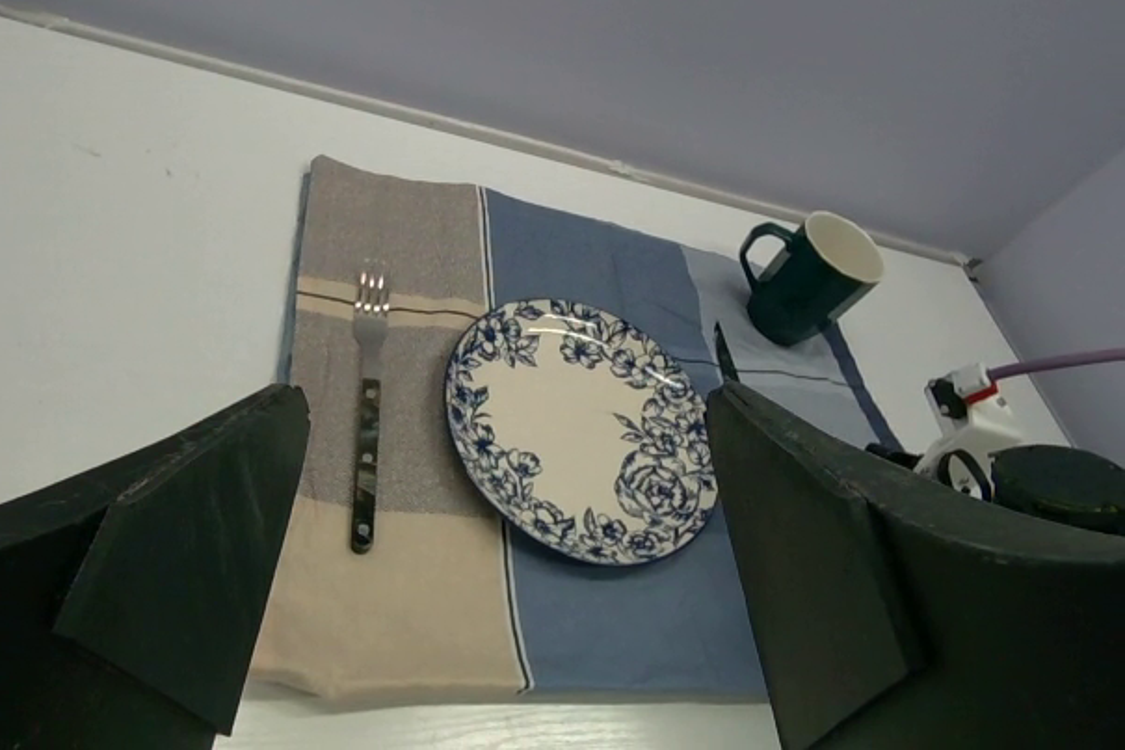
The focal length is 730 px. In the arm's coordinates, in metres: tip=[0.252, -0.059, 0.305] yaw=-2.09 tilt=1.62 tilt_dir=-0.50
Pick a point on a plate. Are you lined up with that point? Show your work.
Plate: at (577, 425)
Where the gripper would land if lowered vertically: (306, 727)
Offset right in the picture: about 0.150 m
Offset up in the picture: about 0.207 m
Picture right, in the arm's axes = (cos(yaw), sin(yaw)) = (cos(-2.09), sin(-2.09)) = (-0.496, -0.868)
Picture up, in the arm's axes = (-sin(yaw), cos(yaw)) = (0.868, -0.496)
Move = offset right * picture right + offset up * picture up = 0.150 * (-0.496, -0.868) + 0.207 * (0.868, -0.496) = (0.105, -0.233) m
New position = tip + move = (0.252, -0.059) + (0.105, -0.233) = (0.357, -0.292) m
Length of the move = sqrt(0.105^2 + (-0.233)^2) = 0.256 m
Lined up (within 0.02 m)? 0.256 >= 0.02, so no
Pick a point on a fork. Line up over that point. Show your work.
Fork: at (367, 415)
Where the gripper would land if lowered vertically: (306, 727)
Offset right in the picture: about 0.001 m
Offset up in the picture: about 0.177 m
Picture right, in the arm's axes = (cos(yaw), sin(yaw)) = (cos(-2.09), sin(-2.09)) = (-0.496, -0.868)
Picture up, in the arm's axes = (-sin(yaw), cos(yaw)) = (0.868, -0.496)
Move = offset right * picture right + offset up * picture up = 0.001 * (-0.496, -0.868) + 0.177 * (0.868, -0.496) = (0.153, -0.089) m
New position = tip + move = (0.252, -0.059) + (0.153, -0.089) = (0.405, -0.148) m
Length of the move = sqrt(0.153^2 + (-0.089)^2) = 0.177 m
Already lined up (within 0.02 m)? 0.177 >= 0.02, so no
